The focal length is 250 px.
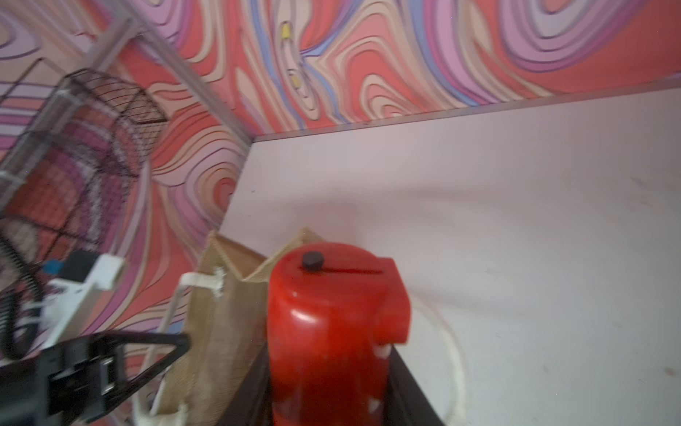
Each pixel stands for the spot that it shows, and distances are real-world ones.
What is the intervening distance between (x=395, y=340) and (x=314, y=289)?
0.96 inches

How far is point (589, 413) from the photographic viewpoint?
30.1cm

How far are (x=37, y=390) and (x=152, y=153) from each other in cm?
52.0

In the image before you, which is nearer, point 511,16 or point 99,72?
point 511,16

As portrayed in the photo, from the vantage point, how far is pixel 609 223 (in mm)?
370

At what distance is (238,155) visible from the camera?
0.801 metres

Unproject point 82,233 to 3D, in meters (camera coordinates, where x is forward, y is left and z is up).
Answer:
(0.462, 0.516, -0.038)

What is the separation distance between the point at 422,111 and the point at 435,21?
17.5 cm

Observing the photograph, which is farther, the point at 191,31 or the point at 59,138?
the point at 191,31

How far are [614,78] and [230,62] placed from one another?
760mm

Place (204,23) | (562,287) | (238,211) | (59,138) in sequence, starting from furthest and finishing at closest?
(238,211) > (204,23) > (59,138) > (562,287)

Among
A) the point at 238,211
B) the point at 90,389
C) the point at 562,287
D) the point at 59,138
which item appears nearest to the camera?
the point at 90,389

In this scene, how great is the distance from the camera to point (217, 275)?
319 millimetres

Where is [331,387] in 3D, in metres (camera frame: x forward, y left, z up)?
(0.064, 0.003, -0.042)

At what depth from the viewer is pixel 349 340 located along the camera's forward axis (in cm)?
6.1

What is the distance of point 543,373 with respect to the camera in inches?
12.88

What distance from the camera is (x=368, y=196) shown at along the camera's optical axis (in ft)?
1.775

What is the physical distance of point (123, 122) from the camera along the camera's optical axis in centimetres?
52.0

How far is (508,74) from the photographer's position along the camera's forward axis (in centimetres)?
46.6

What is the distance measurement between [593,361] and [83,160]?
2.869 ft

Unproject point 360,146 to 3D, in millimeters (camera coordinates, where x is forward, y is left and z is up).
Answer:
(609, -47, 153)

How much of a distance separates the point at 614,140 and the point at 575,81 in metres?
0.118

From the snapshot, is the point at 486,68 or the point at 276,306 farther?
the point at 486,68
